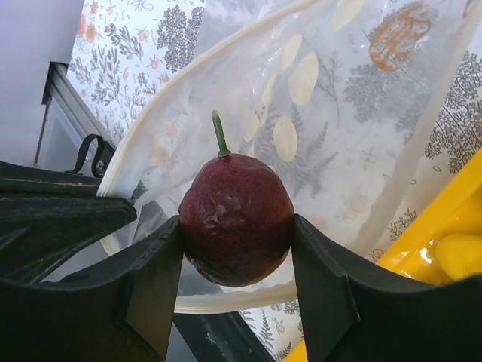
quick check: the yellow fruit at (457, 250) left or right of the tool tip Right, I think.
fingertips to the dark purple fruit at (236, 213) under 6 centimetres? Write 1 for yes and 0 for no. 1
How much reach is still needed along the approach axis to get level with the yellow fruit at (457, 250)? The yellow fruit at (457, 250): 6 millimetres.
